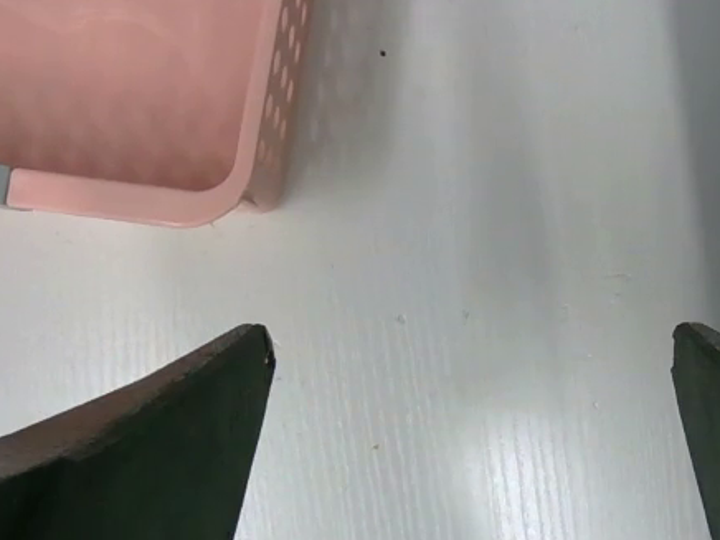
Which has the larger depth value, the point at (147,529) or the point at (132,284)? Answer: the point at (132,284)
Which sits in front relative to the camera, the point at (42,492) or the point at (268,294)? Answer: The point at (42,492), by the look of it.
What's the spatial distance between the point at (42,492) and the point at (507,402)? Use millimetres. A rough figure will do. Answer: The distance is about 219 millimetres.
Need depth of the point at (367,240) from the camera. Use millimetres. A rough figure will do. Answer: It's roughly 284 millimetres from the lens.
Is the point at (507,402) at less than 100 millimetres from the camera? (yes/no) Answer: no
